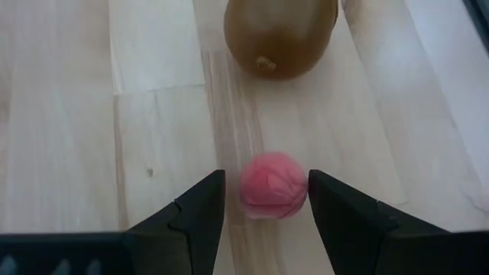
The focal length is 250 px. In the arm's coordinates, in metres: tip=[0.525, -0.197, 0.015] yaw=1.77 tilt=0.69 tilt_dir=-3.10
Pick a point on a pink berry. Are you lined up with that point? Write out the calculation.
Pink berry: at (274, 186)
Spot straight below the gripper: (269, 182)
Offset right in the image ≈ 0.000 m
Offset up in the image ≈ -0.003 m
Image right, in the arm's axes = (cos(yaw), sin(yaw)) = (cos(1.77), sin(1.77)) = (-0.198, 0.980)
Image up, in the arm's axes = (-sin(yaw), cos(yaw)) = (-0.980, -0.198)
Move = offset right × image right + offset up × image up = 0.000 × (-0.198, 0.980) + (-0.003) × (-0.980, -0.198) = (0.003, 0.001) m
Target = tip + move = (0.525, -0.197) + (0.003, 0.001) = (0.528, -0.196) m
Distance to move = √(0.003² + 0.001²) = 0.003 m
Lined up (within 0.02 m)? 0.003 < 0.02, so yes
